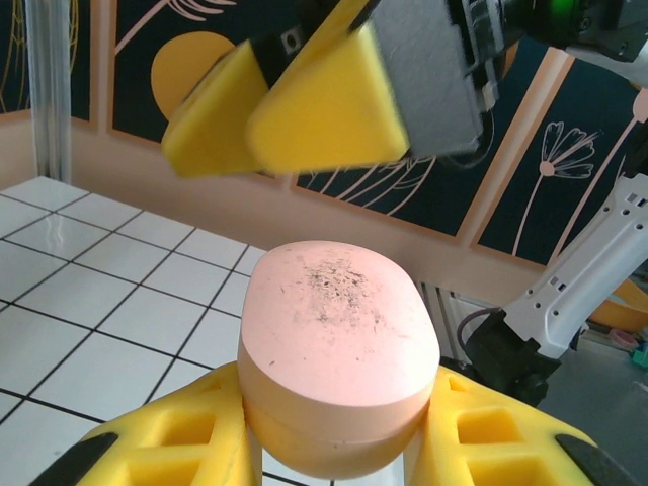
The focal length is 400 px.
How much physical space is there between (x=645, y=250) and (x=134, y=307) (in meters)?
0.565

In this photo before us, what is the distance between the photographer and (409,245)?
755mm

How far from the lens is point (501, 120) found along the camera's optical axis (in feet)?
2.110

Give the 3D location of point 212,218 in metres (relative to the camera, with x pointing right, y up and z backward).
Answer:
(-0.212, 0.052, -0.773)

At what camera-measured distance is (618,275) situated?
15.12 inches

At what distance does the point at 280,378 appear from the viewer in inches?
2.56

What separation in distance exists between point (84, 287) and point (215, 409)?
0.531 m

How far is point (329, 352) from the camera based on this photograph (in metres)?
0.068

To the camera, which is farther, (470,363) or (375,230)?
(375,230)

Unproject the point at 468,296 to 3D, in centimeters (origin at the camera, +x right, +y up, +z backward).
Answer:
(28.9, -10.0, -78.8)

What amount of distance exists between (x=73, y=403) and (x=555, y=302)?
0.484 m

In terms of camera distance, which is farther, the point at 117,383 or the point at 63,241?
the point at 63,241

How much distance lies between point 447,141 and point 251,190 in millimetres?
652

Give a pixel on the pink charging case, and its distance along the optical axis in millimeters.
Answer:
(339,334), 72 millimeters

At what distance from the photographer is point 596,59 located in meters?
0.236

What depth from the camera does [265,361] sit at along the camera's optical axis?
67 mm

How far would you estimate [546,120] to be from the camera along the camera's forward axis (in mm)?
635
